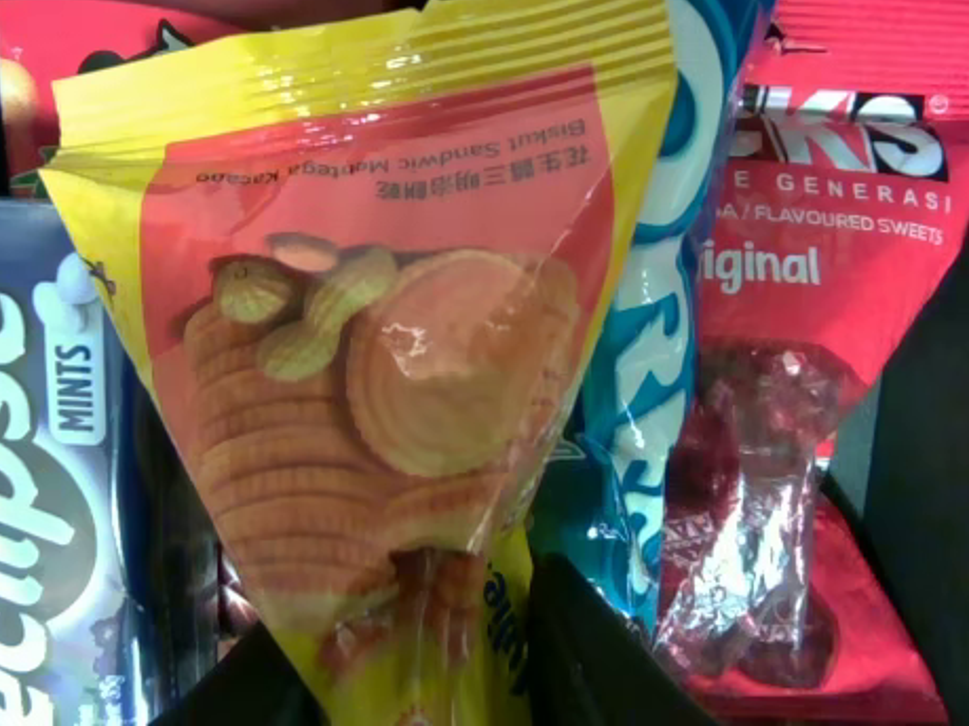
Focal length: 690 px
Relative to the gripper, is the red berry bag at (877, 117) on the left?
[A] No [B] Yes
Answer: A
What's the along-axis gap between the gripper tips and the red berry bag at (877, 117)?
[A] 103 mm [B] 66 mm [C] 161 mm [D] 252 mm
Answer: B
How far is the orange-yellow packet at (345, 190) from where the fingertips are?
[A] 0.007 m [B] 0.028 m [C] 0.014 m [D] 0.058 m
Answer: D
